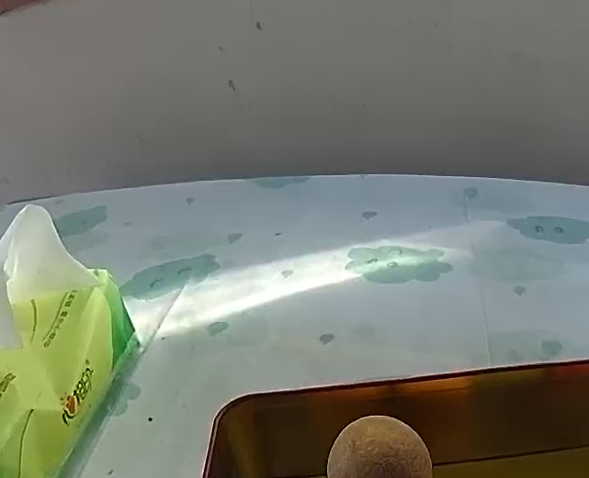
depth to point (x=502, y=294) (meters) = 0.310
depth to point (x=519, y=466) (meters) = 0.199
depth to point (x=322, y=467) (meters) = 0.206
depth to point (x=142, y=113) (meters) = 0.663
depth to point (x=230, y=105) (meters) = 0.628
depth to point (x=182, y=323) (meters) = 0.322
